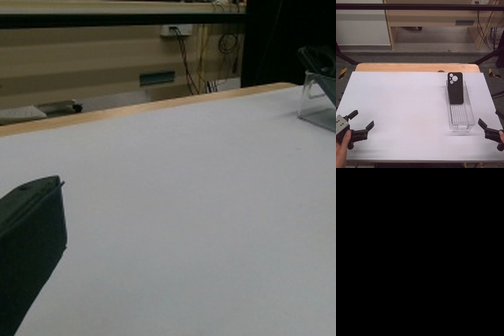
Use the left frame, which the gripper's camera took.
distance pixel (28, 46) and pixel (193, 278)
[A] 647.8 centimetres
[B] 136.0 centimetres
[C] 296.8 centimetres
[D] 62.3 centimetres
B
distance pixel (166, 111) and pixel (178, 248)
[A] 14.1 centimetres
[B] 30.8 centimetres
B
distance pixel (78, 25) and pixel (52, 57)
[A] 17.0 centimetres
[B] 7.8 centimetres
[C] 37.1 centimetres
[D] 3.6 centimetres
C
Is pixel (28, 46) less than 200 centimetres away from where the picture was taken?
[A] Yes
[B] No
A
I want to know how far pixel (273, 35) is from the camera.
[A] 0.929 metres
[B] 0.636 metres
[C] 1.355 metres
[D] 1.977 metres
C
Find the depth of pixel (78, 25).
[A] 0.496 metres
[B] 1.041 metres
B
